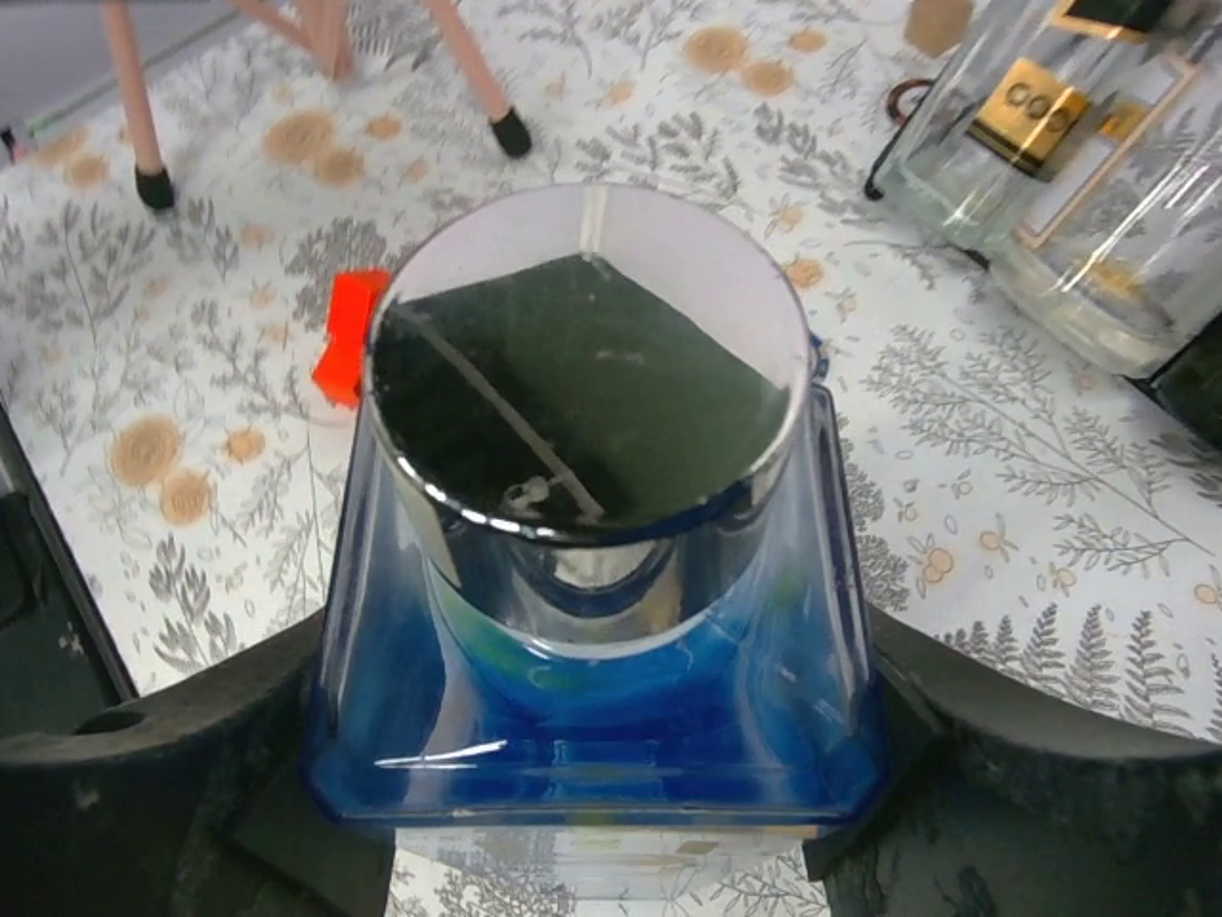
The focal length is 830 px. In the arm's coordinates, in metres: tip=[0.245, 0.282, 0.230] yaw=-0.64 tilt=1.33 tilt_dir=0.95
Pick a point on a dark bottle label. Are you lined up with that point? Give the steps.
Dark bottle label: at (1032, 113)
Going straight down, the gripper lands at: (598, 569)
Offset right in the image ≈ 0.173 m
Offset up in the image ≈ 0.243 m
Image right, in the arm's axes = (cos(yaw), sin(yaw)) = (cos(-0.64), sin(-0.64)) = (0.802, -0.597)
Image up, in the arm's axes = (-sin(yaw), cos(yaw)) = (0.597, 0.802)
Move = offset right × image right + offset up × image up = 0.173 × (0.802, -0.597) + 0.243 × (0.597, 0.802) = (0.284, 0.092) m
Goal = tip + move = (0.245, 0.282) + (0.284, 0.092) = (0.529, 0.374) m
Distance to move = √(0.284² + 0.092²) = 0.299 m
Lined up (within 0.02 m)? 0.299 ≥ 0.02, so no
